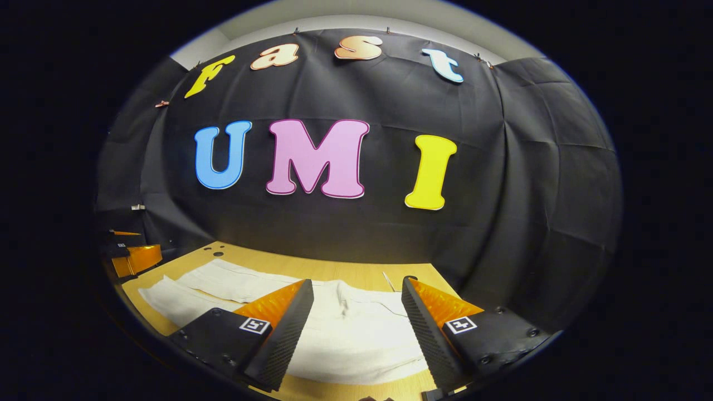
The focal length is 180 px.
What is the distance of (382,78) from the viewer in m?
0.491

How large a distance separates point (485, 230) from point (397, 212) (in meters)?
0.479

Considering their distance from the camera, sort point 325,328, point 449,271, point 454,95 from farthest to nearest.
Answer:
point 449,271 → point 454,95 → point 325,328

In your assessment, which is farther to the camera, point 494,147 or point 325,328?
point 494,147

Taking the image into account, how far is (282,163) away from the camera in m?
0.583

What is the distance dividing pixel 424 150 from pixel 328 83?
44.9 centimetres

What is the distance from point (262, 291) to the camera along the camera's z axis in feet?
1.462

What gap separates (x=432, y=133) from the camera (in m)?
0.563

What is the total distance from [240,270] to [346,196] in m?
0.532

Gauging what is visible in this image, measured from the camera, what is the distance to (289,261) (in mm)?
698

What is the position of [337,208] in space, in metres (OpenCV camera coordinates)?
(-0.074, 0.015, 0.647)

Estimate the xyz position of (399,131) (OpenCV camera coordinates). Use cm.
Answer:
(14.6, -28.8, 56.1)

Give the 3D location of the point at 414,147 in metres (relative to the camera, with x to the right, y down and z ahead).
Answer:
(0.200, -0.229, 0.581)

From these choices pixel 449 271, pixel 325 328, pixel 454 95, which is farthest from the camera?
pixel 449 271

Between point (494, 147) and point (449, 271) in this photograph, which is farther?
point (449, 271)

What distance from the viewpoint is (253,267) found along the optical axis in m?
0.596

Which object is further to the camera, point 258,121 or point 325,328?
point 258,121

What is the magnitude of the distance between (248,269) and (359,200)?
0.537 m

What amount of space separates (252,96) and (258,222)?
60.3 cm

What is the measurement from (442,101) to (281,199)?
2.492ft

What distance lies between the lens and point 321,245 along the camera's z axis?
70.2 cm

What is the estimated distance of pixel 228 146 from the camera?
0.543 m

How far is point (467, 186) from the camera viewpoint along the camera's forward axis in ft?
2.083
